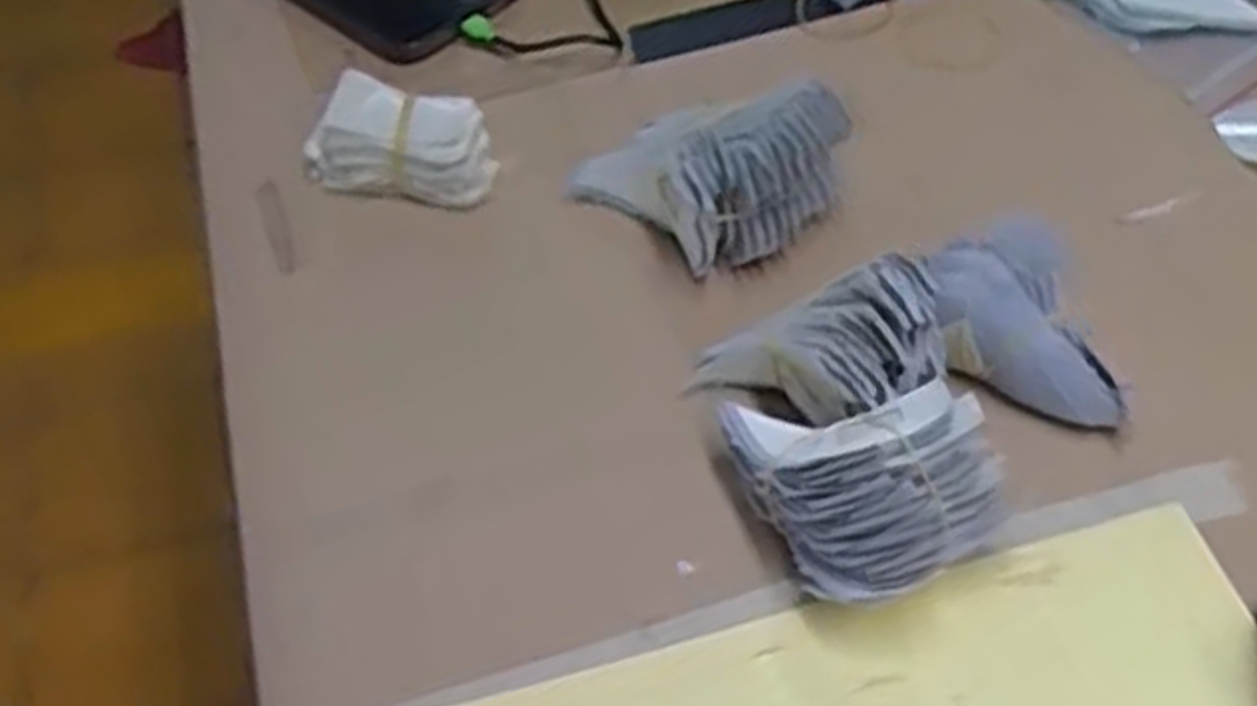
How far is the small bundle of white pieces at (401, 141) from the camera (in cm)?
58.6
